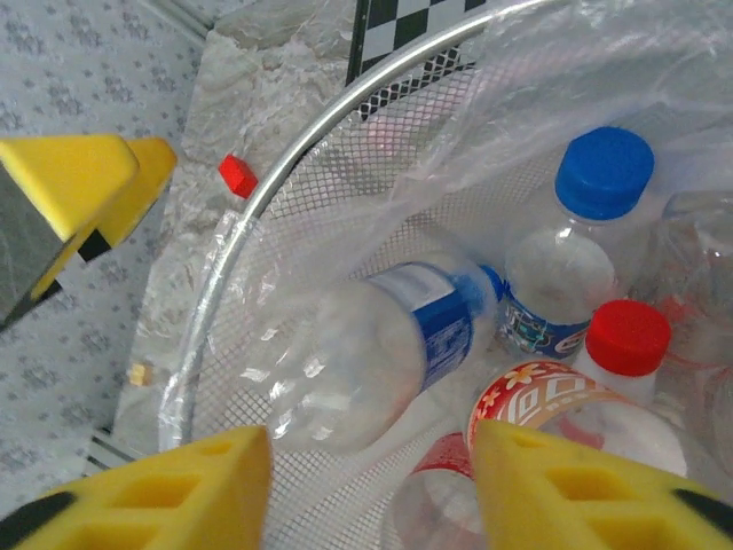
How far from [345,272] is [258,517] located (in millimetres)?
127

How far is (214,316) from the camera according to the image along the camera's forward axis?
17.3 centimetres

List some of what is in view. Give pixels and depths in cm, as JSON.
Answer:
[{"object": "small red block", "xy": [237, 175], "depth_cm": 59.8}]

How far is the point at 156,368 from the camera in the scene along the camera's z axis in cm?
65.8

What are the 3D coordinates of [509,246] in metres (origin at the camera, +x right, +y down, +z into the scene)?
(0.070, -0.014, 0.222)

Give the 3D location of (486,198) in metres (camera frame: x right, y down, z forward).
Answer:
(0.054, -0.035, 0.204)

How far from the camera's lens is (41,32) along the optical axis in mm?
631

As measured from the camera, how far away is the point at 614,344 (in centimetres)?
18.8

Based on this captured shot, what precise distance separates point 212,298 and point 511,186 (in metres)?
0.13

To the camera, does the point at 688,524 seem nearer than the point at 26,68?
Yes

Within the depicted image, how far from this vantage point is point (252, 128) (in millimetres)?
650

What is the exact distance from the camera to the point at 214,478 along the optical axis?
6.8 cm

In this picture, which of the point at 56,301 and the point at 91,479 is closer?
the point at 91,479

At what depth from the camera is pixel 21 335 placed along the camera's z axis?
2.068 feet

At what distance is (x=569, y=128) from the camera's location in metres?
0.16

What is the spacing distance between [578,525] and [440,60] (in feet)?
0.46

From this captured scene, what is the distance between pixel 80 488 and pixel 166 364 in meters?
0.64

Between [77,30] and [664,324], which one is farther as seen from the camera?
[77,30]
